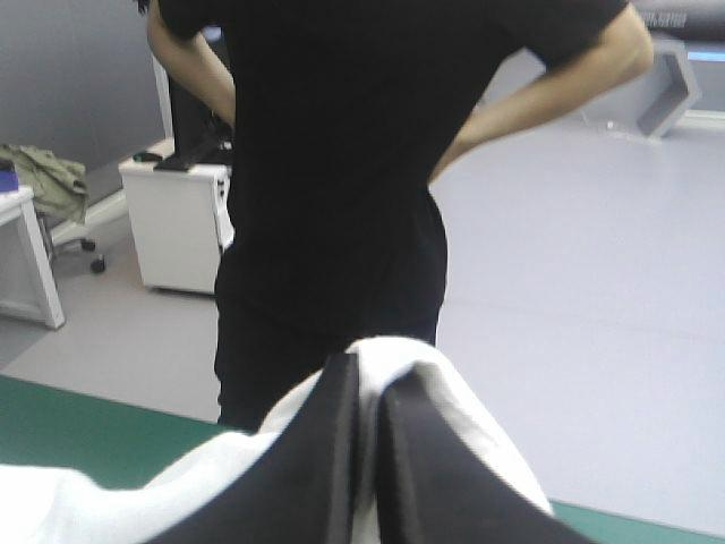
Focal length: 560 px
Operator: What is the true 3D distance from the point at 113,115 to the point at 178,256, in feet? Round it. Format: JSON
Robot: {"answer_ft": 6}
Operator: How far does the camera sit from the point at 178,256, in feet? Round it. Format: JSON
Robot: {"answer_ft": 8}
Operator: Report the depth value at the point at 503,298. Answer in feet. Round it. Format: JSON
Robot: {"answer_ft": 7}
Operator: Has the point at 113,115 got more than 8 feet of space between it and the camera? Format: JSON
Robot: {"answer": true}
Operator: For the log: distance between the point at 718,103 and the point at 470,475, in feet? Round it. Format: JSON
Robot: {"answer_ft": 17}
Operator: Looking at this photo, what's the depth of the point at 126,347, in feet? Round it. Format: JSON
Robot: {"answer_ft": 7}
